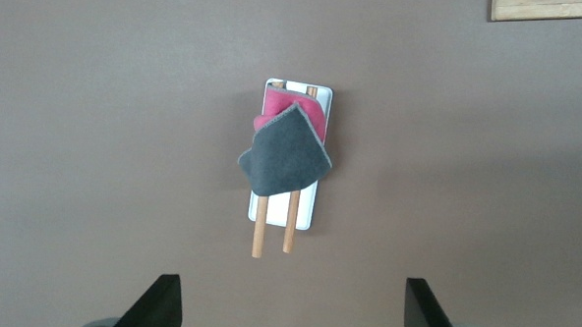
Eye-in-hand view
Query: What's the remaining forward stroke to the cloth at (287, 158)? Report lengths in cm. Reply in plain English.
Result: The fingertips would come level with the cloth at (287, 158) after a forward move of 33.5cm.
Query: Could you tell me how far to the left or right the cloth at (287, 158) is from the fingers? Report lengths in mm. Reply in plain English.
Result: I need to move sideways to line up with the cloth at (287, 158), and the move is 29mm left.
